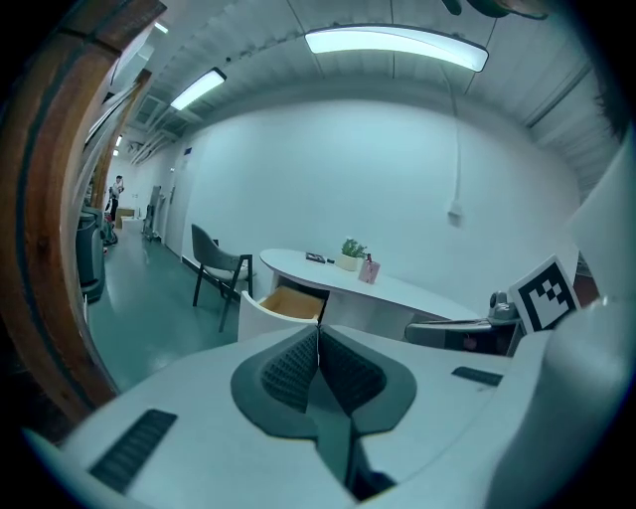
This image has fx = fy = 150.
The image puts the spot at pixel (256, 235) at a depth of 1.416 m.
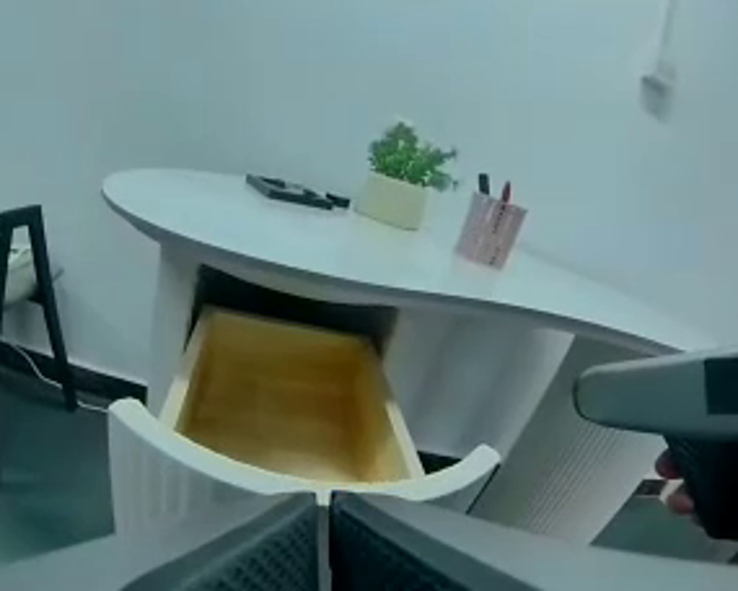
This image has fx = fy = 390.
The image puts the spot at pixel (620, 454) at a depth of 0.712 m.
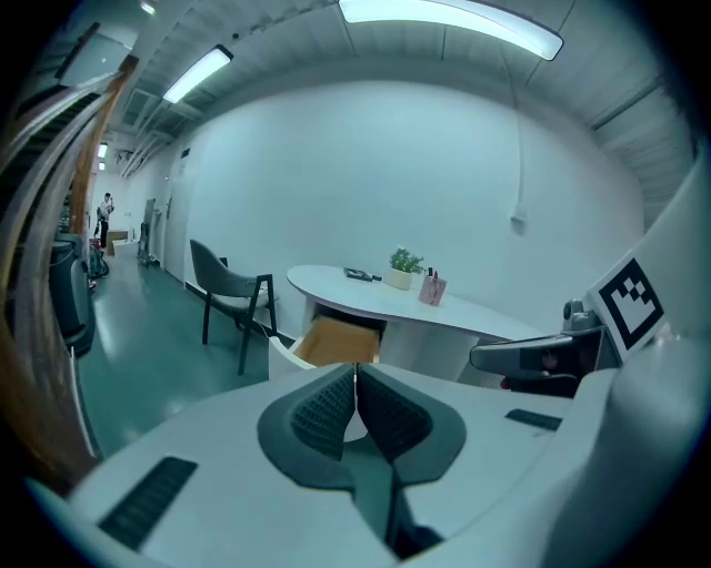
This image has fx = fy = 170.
The image puts the spot at pixel (288, 224) at a depth of 1.163 m.
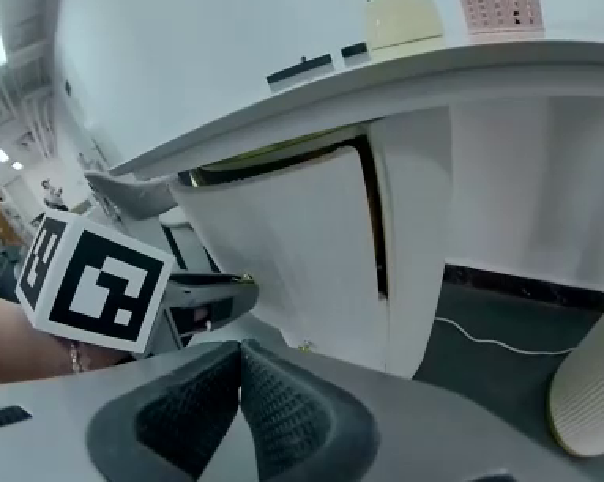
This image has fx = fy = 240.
The image puts the spot at pixel (48, 282) at a depth of 0.070 m.
